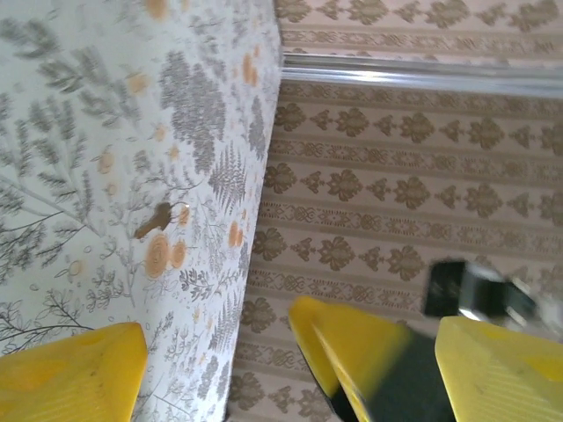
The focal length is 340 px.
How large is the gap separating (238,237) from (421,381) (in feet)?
1.396

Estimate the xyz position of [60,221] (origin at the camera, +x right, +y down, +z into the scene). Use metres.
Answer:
(-0.124, 0.006, 0.187)

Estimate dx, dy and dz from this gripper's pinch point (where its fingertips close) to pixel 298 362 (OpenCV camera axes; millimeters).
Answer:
(25, 250, 549)

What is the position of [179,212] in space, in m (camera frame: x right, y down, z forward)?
(-0.102, 0.001, 0.330)

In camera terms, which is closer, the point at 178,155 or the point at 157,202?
the point at 157,202

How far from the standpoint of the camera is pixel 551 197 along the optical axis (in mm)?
654

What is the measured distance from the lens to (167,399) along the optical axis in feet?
1.157

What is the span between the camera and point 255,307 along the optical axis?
26.53 inches

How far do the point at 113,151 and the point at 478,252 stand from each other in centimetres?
65.2

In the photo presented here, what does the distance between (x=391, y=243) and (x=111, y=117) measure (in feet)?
1.867

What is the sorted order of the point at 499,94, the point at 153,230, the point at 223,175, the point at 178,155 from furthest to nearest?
the point at 499,94
the point at 223,175
the point at 178,155
the point at 153,230

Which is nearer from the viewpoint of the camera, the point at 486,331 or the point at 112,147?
the point at 486,331

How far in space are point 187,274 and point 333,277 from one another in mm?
367

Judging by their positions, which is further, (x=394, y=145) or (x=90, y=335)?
(x=394, y=145)

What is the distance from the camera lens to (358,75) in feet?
2.414

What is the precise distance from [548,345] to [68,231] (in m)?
0.218

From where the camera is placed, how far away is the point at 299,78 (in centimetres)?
76.9

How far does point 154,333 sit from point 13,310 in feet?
0.516

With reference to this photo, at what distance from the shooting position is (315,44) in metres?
0.709

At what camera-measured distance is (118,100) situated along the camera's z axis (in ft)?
0.728

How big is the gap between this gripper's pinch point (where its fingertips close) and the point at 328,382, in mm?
138

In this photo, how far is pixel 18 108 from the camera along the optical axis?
15.6 cm

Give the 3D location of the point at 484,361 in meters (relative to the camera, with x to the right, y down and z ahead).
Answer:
(0.042, 0.032, 0.072)

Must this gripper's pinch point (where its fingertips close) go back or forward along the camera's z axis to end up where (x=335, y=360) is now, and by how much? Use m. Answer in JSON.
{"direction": "forward", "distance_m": 0.055}

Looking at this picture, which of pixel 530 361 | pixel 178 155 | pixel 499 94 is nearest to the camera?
pixel 530 361

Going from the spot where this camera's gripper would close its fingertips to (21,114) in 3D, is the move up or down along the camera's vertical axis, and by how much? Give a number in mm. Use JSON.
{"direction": "up", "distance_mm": 79}

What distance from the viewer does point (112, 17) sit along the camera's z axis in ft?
0.679
